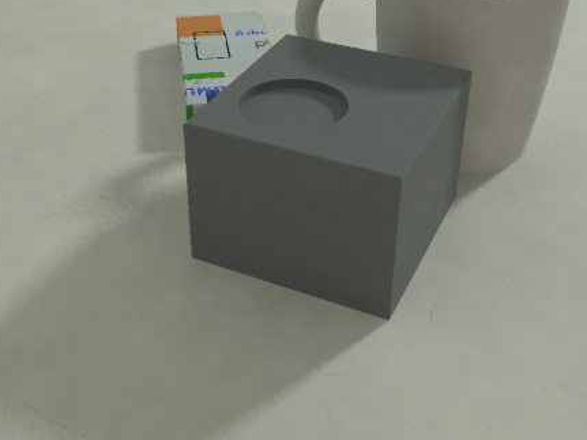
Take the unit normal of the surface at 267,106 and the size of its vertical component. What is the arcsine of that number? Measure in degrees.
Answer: 90
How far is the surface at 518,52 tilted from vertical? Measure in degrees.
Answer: 4
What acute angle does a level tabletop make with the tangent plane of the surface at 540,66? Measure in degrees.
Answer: 85
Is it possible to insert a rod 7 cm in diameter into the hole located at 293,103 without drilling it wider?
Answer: No.
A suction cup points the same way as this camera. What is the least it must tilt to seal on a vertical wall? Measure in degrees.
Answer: 36
